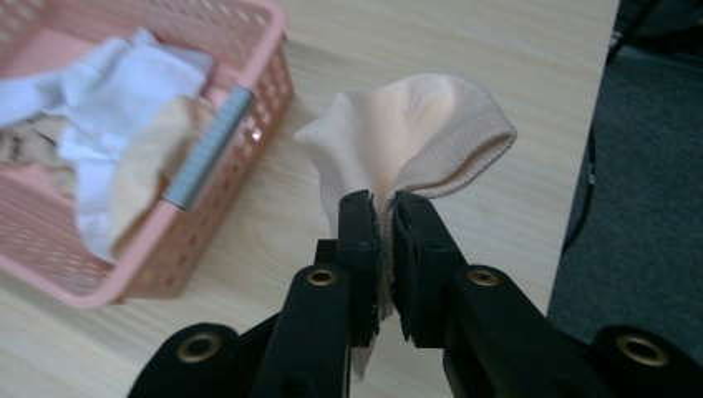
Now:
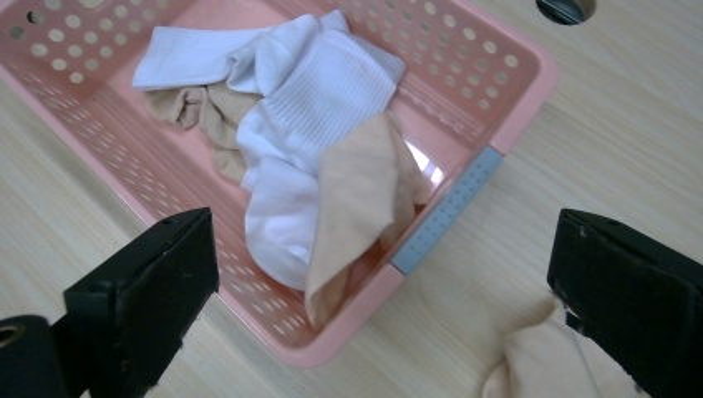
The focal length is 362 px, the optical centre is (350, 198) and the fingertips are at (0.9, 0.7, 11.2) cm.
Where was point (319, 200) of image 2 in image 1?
[117, 175]
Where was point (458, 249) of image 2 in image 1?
[286, 195]
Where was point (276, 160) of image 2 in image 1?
[95, 161]
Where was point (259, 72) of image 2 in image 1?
[67, 92]
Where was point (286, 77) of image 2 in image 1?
[94, 91]
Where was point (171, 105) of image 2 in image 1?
[3, 146]
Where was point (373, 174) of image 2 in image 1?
[161, 140]
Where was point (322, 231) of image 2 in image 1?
[115, 194]
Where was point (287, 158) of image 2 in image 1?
[110, 158]
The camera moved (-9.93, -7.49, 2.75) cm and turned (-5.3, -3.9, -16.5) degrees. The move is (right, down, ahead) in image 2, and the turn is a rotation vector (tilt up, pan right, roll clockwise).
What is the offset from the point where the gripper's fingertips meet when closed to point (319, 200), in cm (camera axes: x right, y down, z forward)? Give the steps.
Same point in image 1: (117, 175)
Lens distortion: small
With the camera's turn undone = (117, 175) rotated by (5.3, 3.9, 16.5) degrees = (167, 82)
Disparity in x = 167 - 319 = -152 px
Pixels from centre = 167 - 350 = -183 px
Depth = (focal length * move right - pixels from centre * move ahead) / disparity = (362 * (-9.93) - (-183) * 2.75) / (-152) = (-3594.66 - (-503.25)) / (-152) = -3091.41 / (-152) = 20.3 cm
Right of the camera = (x - centre x) * depth / focal length = (319 - 350) * 20.3 / 362 = -1.7 cm
Down from the camera = (y - centre y) * depth / focal length = (200 - 198) * 20.3 / 362 = 0.1 cm
From the fingertips = (right, down, depth) - fingertips = (-1.7, 0.1, 20.3) - (0.9, 0.7, 11.2) = (-2.6, -0.6, 9.1) cm
Between the fingers? no
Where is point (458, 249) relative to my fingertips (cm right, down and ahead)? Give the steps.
Same point in image 1: (286, 195)
Lens distortion: small
With the camera's turn undone = (286, 195) rotated by (5.3, 3.9, 16.5) degrees = (319, 147)
Disparity in x = 319 - 458 = -139 px
Pixels from centre = 319 - 350 = -31 px
Depth = (focal length * move right - pixels from centre * move ahead) / disparity = (362 * (-9.93) - (-31) * 2.75) / (-139) = (-3594.66 - (-85.25)) / (-139) = -3509.41 / (-139) = 25.2 cm
Right of the camera = (x - centre x) * depth / focal length = (458 - 350) * 25.2 / 362 = 7.5 cm
Down from the camera = (y - centre y) * depth / focal length = (249 - 198) * 25.2 / 362 = 3.6 cm
From the fingertips = (right, down, depth) - fingertips = (7.5, 3.6, 25.2) - (0.9, 0.7, 11.2) = (6.6, 2.9, 14.0) cm
Between the fingers? no
